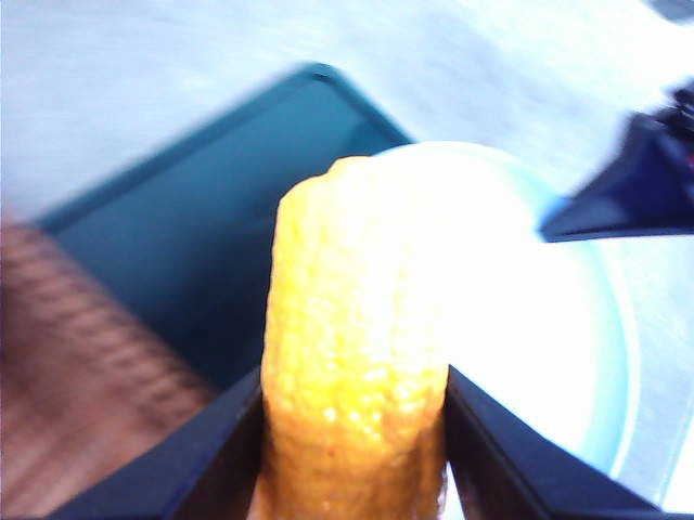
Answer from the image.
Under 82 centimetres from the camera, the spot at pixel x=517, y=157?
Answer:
yes
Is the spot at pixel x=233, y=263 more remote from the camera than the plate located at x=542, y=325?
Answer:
yes
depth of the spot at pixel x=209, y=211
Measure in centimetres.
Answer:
That's 32.6 centimetres.
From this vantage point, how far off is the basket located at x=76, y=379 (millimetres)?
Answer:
Depth: 233 millimetres.
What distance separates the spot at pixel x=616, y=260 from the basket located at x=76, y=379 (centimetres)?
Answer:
Best guess: 40.4 centimetres.
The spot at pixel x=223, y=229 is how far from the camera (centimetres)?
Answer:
Roughly 32.3 centimetres.
